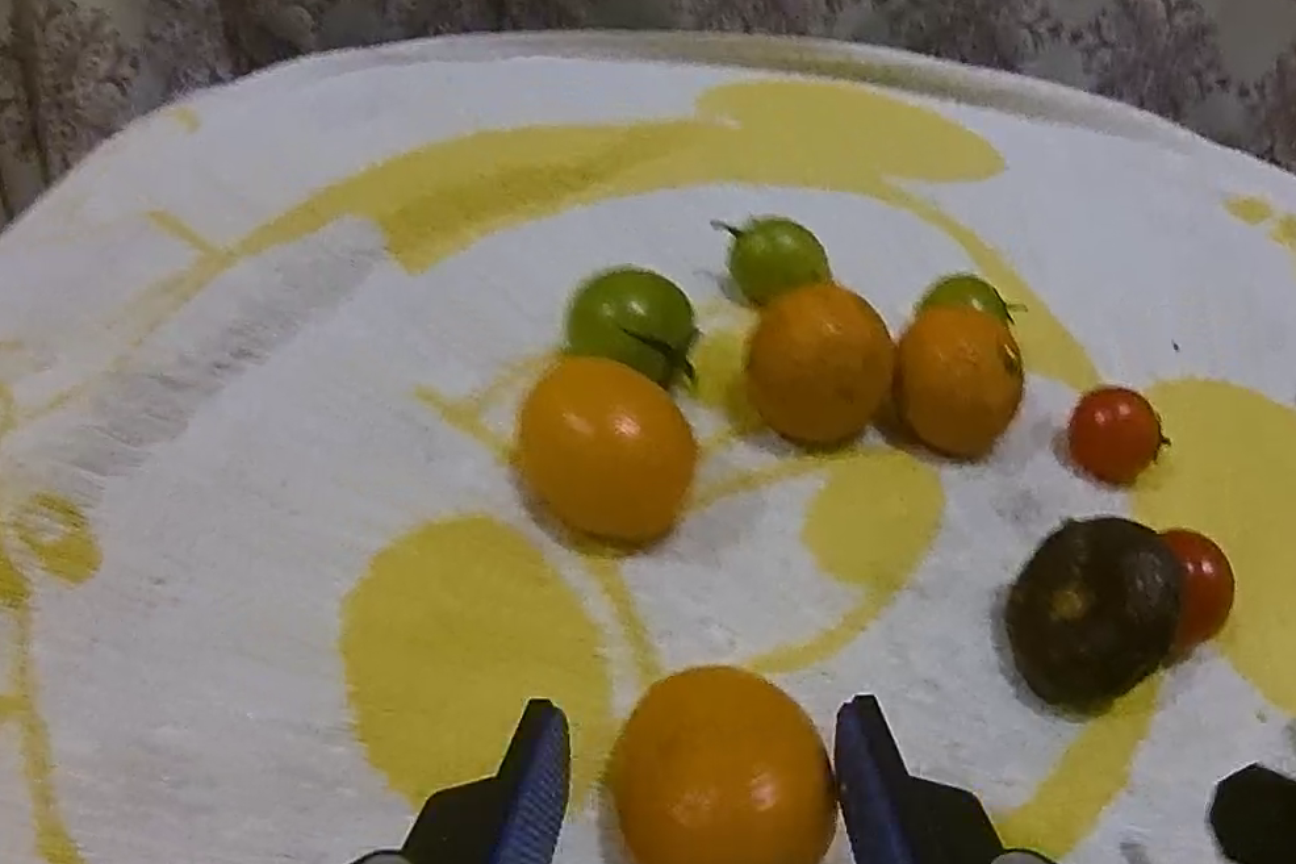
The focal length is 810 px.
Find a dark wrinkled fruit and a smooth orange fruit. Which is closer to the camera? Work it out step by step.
Dark wrinkled fruit: at (1092, 609), depth: about 15.0 cm
Smooth orange fruit: at (720, 781), depth: about 11.5 cm
Comparison: 11.5 < 15.0
Closer to the camera: smooth orange fruit
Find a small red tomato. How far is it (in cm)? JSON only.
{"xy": [1209, 579], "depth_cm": 15.9}
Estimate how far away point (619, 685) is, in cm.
15.7
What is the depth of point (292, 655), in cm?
15.0
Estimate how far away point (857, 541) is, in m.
0.189
